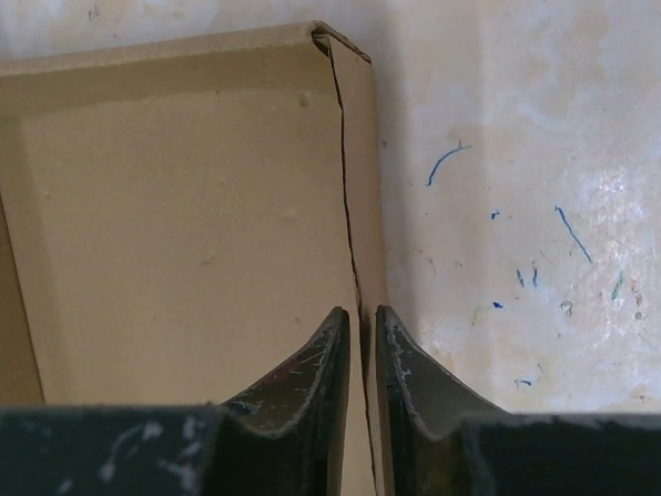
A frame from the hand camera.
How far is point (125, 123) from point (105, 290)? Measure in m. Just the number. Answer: 0.076
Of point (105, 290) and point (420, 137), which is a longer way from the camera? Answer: point (105, 290)
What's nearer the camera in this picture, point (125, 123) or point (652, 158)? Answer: point (652, 158)
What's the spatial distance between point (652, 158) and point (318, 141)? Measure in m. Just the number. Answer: 0.120
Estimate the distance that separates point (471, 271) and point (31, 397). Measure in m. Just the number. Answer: 0.221
